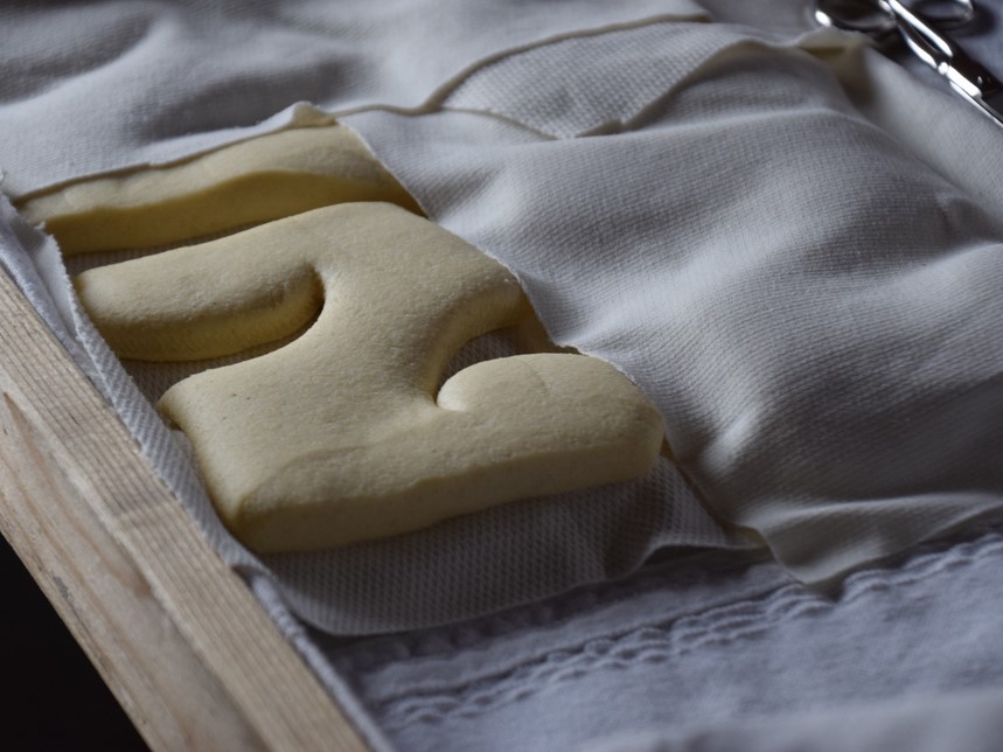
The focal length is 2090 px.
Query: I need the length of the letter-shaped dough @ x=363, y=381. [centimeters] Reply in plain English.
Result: around 16.5 centimeters
